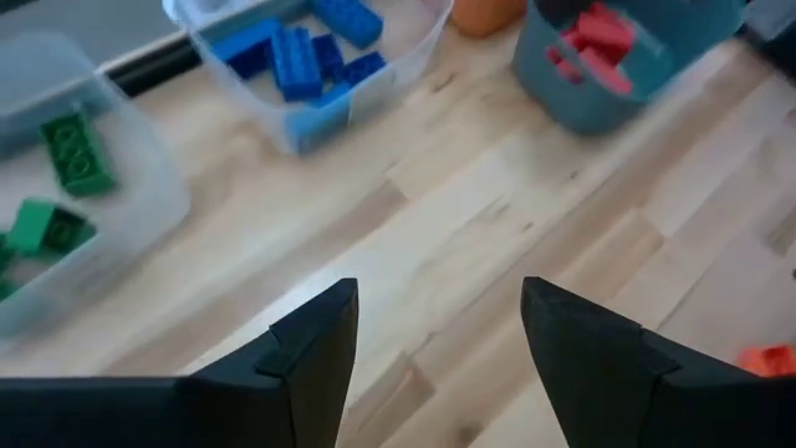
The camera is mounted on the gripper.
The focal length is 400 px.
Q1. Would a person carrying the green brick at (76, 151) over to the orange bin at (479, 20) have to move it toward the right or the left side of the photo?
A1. right

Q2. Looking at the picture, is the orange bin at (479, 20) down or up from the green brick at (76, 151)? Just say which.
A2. up

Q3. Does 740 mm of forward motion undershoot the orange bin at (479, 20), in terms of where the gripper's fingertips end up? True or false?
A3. false

